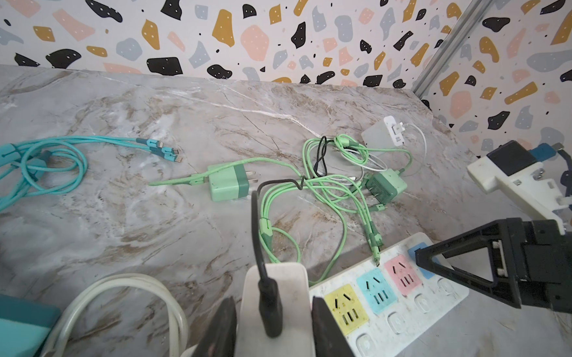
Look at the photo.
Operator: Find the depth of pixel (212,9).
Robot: 37.4 cm
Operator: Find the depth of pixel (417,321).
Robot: 21.6 cm
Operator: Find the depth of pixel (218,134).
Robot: 33.8 cm
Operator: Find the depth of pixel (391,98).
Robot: 57.6 cm
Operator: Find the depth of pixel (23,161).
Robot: 21.0 cm
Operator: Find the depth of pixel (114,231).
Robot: 21.6 cm
